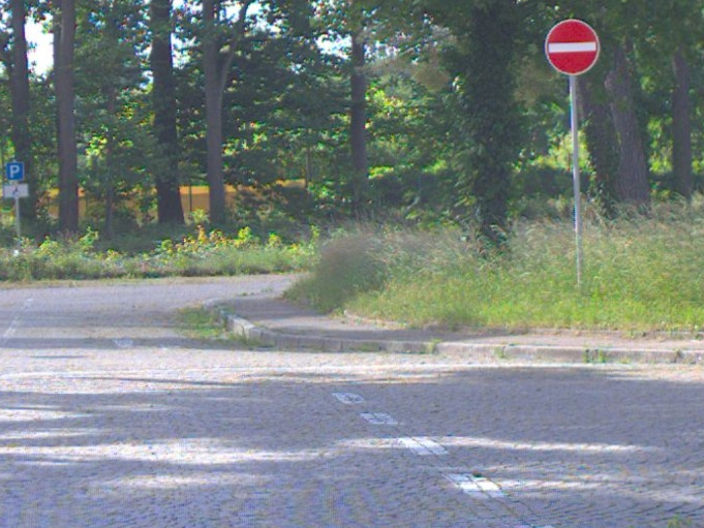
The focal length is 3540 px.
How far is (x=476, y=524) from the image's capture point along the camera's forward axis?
16.5 meters

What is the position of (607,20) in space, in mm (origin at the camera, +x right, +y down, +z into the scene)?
(3130, -2981, 43818)

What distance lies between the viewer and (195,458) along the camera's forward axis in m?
20.7

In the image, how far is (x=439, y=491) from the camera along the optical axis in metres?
18.3

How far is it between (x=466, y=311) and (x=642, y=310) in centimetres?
386

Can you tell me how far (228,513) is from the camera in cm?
1715

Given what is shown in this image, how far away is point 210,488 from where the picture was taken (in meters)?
18.7

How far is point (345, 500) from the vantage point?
17.8m

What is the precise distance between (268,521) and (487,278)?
24.9m

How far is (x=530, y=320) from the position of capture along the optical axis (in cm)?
3910

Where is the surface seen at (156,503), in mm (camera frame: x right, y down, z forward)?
(-976, 1195, 17726)

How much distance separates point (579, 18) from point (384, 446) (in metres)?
17.4

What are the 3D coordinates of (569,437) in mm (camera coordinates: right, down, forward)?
(1348, 1074, 22115)

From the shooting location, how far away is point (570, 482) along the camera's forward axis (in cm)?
1867

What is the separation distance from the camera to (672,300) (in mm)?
37246

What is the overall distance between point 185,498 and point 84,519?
1196 millimetres
